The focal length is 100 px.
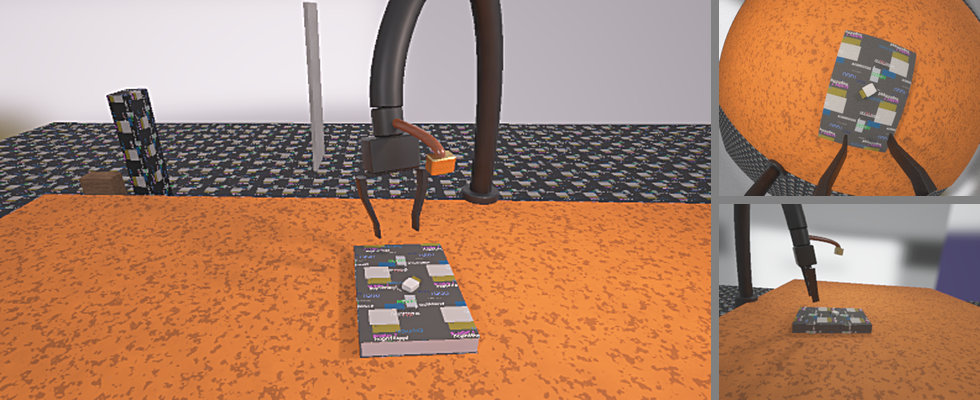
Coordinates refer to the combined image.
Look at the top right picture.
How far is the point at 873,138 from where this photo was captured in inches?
8.02

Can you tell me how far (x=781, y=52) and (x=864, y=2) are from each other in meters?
0.259

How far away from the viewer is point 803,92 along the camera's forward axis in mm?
227

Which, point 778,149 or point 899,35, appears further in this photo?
point 778,149

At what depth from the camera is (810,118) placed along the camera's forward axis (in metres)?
0.234

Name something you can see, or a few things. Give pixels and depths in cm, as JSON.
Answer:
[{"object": "plug", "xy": [868, 90], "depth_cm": 18.2}, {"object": "book", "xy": [874, 110], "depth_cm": 19.6}]

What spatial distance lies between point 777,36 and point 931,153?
614 millimetres

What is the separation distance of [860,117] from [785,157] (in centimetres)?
29.1

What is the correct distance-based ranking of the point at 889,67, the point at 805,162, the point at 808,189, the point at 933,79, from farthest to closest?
the point at 808,189
the point at 805,162
the point at 933,79
the point at 889,67

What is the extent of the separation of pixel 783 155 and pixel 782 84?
23.5 centimetres

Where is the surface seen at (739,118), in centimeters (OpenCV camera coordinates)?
(-48.5, 9.2, 25.7)

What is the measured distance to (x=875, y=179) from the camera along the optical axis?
254 mm

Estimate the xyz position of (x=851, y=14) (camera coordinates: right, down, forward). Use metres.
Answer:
(0.005, -0.208, 0.198)

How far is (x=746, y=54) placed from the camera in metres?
0.221

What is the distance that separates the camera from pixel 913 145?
23.3 centimetres

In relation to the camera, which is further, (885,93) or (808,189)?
(808,189)

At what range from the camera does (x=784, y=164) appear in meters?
0.264

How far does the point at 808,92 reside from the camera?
0.744 ft
